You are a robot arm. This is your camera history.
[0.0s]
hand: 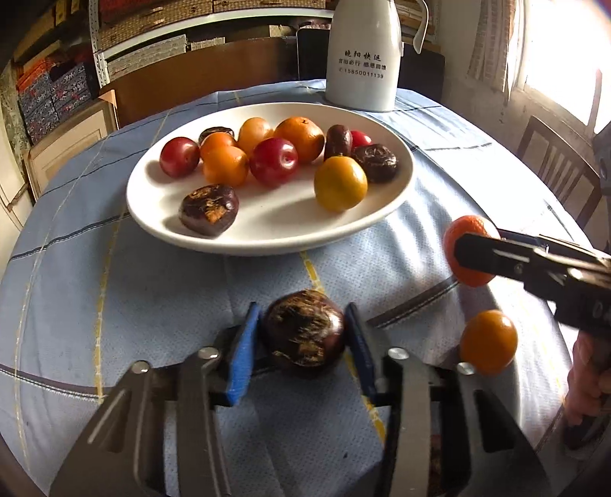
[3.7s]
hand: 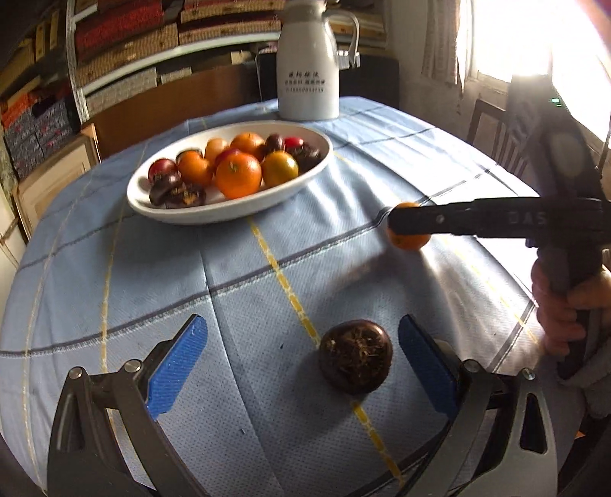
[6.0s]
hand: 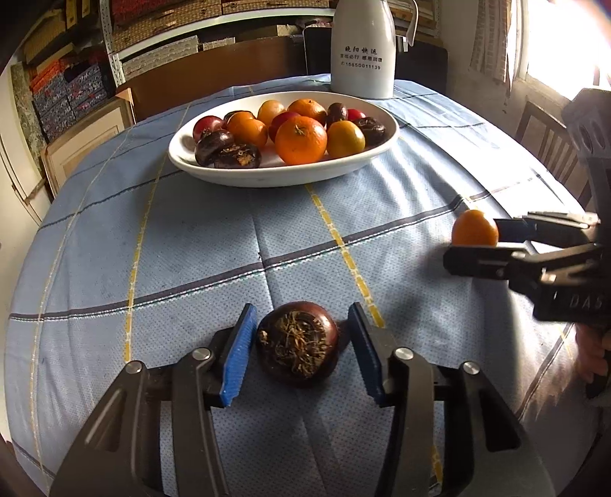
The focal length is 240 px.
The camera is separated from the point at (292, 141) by 0.173 m.
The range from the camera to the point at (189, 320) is 0.128 m.
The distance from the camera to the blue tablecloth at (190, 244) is 0.166 m.
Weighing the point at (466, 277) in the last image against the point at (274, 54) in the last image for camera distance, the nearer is the point at (466, 277) in the last image.
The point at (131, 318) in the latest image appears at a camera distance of 0.127 m.
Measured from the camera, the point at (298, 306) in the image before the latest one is 0.154 m away.
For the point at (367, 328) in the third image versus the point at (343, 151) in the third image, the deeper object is the point at (343, 151) in the third image.
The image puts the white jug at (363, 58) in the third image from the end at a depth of 0.282 m.
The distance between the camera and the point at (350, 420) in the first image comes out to 0.091 m.
